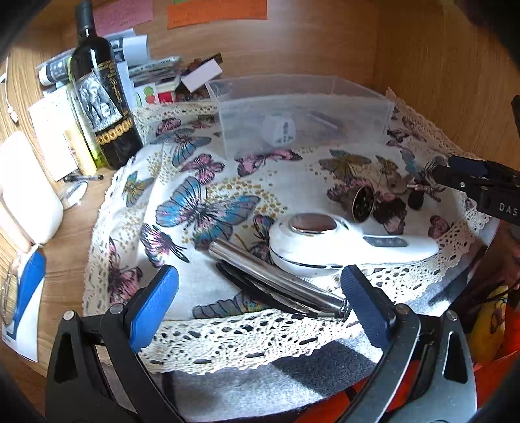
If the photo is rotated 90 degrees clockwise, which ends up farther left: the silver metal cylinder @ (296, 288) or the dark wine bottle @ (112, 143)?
The silver metal cylinder.
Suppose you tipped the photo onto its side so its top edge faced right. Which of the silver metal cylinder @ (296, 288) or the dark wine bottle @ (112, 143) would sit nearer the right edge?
The dark wine bottle.
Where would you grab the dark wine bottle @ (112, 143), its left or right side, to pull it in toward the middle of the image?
Right.
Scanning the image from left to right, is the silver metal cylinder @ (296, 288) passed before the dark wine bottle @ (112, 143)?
No.
